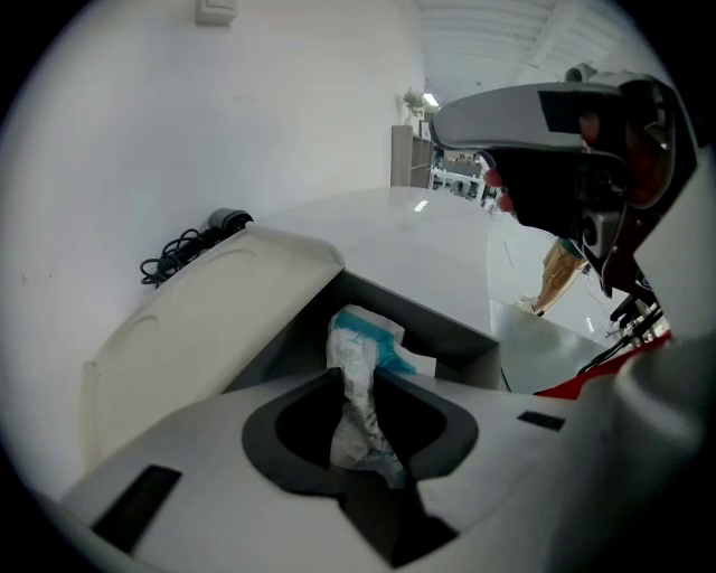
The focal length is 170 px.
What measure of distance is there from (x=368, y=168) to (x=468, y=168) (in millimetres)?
3288

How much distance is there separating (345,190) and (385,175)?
457 millimetres

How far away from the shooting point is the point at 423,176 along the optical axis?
1.42 meters

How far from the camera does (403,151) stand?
88.2 cm

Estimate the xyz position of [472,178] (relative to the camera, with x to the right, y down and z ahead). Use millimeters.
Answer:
(2273, -2130, 2591)

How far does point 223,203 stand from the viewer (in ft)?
1.04

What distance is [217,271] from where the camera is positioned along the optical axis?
13.0cm

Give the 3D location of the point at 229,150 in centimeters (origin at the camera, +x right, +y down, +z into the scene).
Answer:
(-29.0, -31.4, 27.0)

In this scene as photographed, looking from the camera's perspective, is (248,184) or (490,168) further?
(248,184)

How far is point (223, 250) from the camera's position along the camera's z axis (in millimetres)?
156

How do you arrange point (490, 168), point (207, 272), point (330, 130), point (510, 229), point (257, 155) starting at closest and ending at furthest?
point (490, 168) < point (207, 272) < point (257, 155) < point (330, 130) < point (510, 229)

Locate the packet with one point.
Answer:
(366, 335)

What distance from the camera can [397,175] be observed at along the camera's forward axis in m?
1.00

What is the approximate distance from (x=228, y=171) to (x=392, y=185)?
104.1cm

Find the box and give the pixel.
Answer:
(454, 332)

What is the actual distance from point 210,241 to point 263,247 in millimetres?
266

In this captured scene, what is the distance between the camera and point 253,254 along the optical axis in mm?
143

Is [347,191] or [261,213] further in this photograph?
[347,191]

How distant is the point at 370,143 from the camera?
27.93 inches
